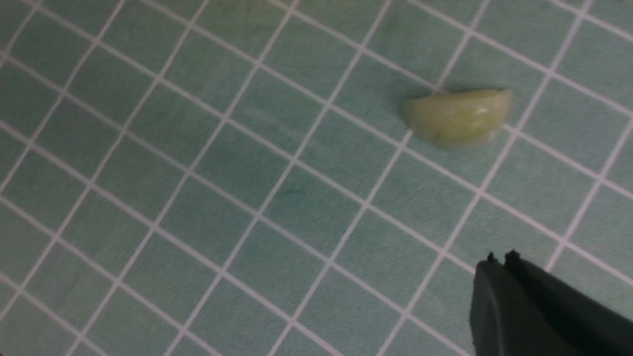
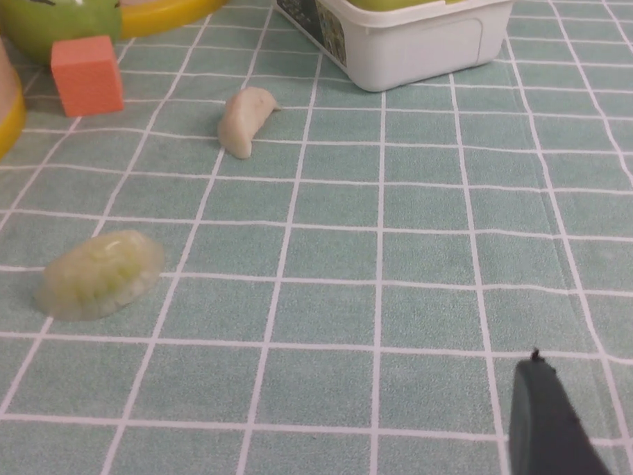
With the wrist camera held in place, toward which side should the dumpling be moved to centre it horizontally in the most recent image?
Right.
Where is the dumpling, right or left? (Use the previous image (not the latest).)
Right.
